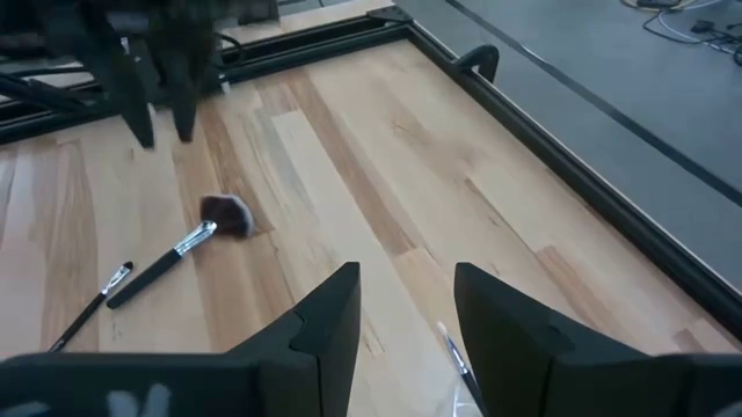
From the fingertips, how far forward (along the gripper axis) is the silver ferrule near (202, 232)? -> 25.7 centimetres
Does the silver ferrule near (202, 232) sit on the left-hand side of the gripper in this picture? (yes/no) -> yes
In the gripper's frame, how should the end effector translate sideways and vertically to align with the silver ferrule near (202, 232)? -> left: 18.6 centimetres / down: 10.2 centimetres
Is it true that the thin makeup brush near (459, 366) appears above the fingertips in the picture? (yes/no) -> no
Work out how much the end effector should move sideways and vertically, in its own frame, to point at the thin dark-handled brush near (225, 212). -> left: 17.0 centimetres / down: 9.0 centimetres
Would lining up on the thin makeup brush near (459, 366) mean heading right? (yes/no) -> yes
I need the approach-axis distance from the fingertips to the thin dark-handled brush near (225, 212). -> 28.4 centimetres
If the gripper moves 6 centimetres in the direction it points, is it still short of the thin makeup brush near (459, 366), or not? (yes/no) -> yes
